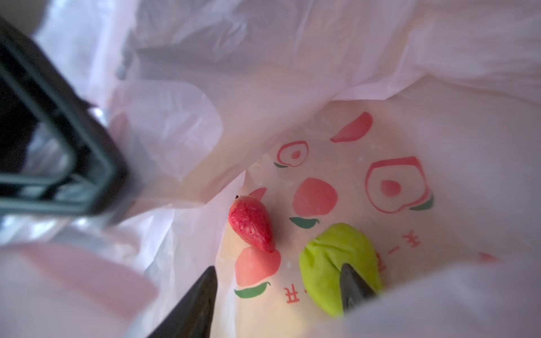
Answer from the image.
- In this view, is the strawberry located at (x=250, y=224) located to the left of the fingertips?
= yes
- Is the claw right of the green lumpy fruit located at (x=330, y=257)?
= no
